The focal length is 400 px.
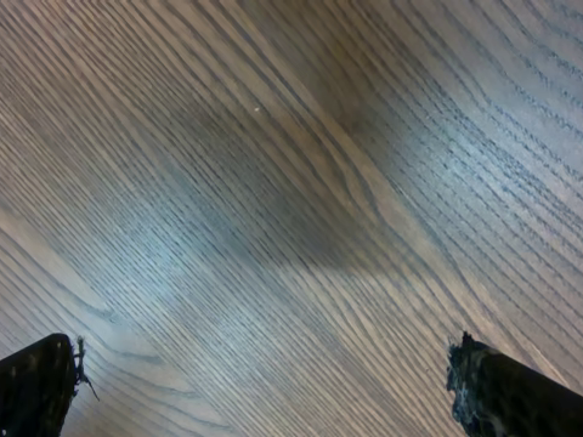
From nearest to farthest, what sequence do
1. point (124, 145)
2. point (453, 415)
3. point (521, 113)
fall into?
1. point (521, 113)
2. point (124, 145)
3. point (453, 415)

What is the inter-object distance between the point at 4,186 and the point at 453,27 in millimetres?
234

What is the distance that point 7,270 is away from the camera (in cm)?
22.2

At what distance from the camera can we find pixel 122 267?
0.695ft

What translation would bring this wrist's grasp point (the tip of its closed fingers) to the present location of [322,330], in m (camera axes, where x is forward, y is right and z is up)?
(0.113, 0.022, -0.025)

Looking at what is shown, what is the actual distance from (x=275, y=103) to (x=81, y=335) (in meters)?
0.178

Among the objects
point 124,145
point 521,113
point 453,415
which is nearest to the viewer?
point 521,113

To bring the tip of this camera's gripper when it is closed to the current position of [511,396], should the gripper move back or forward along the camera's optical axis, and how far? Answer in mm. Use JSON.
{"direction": "back", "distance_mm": 17}

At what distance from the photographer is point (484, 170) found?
0.574 ft

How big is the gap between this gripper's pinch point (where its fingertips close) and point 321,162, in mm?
107

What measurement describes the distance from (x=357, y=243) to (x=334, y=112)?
0.204 ft

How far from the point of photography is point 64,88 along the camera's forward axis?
0.186 metres

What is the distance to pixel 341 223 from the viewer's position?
190mm

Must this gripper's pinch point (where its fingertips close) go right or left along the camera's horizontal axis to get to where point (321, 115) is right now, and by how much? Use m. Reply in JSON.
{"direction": "right", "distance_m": 0.019}

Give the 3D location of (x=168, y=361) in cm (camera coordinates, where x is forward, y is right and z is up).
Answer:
(22.7, -7.2, -8.4)

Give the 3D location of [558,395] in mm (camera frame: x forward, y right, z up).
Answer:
(69, 45, -30)

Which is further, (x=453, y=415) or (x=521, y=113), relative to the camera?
(x=453, y=415)

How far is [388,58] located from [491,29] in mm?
40

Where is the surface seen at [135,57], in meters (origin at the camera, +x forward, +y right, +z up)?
(0.178, -0.072, 0.074)

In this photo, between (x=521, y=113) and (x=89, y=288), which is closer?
(x=521, y=113)

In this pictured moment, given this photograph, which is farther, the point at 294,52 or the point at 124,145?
the point at 124,145

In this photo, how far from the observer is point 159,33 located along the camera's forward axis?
173mm

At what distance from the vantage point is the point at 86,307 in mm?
223

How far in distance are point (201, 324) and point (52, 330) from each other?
9.7 cm

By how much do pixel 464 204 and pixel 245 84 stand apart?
0.112 meters

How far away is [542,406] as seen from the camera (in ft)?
0.228

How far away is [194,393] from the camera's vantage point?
0.761 feet
